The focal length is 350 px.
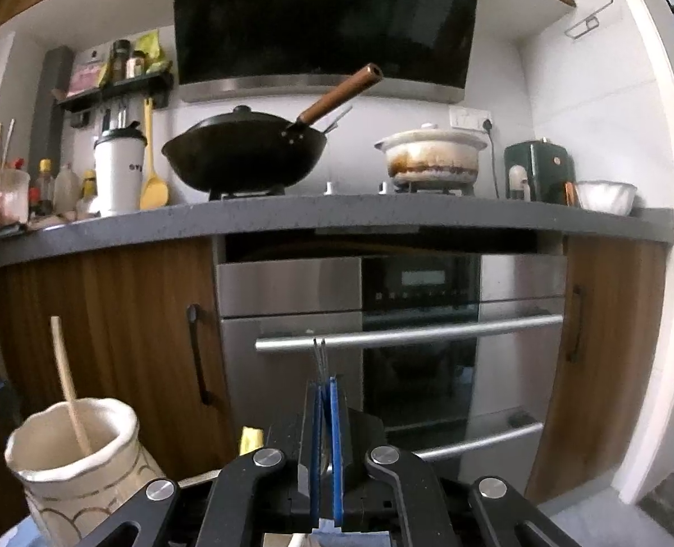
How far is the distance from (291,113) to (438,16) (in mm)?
567

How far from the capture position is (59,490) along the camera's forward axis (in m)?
0.090

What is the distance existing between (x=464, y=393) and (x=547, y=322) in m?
0.186

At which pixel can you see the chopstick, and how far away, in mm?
(68, 382), 156 mm

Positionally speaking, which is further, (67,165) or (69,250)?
(67,165)

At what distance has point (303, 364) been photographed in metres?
0.488

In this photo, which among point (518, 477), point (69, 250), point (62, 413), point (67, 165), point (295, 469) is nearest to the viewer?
point (295, 469)

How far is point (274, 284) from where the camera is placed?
0.472m

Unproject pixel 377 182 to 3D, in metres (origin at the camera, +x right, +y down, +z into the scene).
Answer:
(0.125, -0.285, 1.054)

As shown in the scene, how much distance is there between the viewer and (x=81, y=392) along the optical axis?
17.32 inches

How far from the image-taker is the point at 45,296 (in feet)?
1.366

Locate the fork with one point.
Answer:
(321, 354)

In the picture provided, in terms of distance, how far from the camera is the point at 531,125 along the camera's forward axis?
3.597 ft

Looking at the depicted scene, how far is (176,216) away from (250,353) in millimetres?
218

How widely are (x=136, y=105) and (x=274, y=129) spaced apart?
0.659 metres

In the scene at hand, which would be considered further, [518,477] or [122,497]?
[518,477]

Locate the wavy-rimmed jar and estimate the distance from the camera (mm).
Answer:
(85, 478), 100 mm

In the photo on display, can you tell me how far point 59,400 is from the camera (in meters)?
0.437

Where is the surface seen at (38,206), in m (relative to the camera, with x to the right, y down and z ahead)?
(-0.826, -0.213, 0.685)

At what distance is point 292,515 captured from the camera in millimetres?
62
